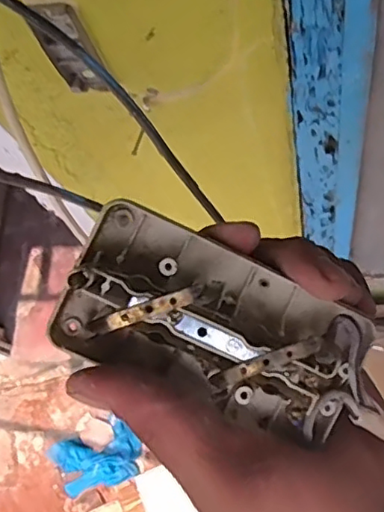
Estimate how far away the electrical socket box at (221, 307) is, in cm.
20.8
